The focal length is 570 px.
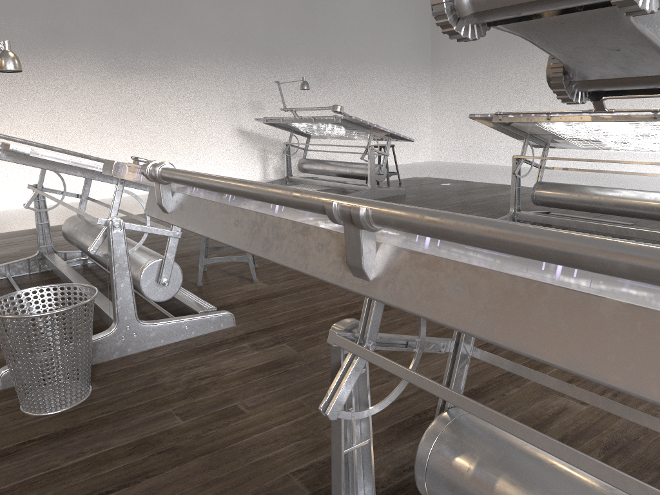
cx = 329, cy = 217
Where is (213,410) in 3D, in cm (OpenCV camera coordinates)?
(-39, 65, 192)

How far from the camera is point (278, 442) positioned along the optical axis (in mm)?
1724

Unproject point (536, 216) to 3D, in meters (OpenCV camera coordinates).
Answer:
(1.58, -0.01, 4.36)

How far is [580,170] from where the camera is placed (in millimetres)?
4352

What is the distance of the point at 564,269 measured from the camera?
284 millimetres

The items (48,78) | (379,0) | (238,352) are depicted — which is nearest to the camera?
(238,352)

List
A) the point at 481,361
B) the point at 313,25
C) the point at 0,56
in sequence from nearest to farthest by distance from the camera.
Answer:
the point at 481,361, the point at 0,56, the point at 313,25

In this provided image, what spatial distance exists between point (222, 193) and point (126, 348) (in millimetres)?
2021

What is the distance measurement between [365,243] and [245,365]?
199cm

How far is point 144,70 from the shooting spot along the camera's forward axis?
722 centimetres

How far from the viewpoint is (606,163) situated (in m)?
7.84

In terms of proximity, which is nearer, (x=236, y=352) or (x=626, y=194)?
(x=236, y=352)

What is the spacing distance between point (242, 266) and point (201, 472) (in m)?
2.17

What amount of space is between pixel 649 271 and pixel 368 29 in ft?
31.3

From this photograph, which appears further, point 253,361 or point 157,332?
point 157,332

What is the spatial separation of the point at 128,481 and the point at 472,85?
29.3ft

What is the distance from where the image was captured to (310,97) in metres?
8.75

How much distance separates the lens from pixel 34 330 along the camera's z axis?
2.72m

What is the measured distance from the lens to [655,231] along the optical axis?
3675 millimetres

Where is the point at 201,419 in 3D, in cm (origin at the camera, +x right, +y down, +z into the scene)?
(-42, 66, 187)

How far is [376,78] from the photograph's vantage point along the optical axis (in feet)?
31.1

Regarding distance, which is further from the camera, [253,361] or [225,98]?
[225,98]

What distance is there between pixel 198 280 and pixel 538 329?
3.17 m
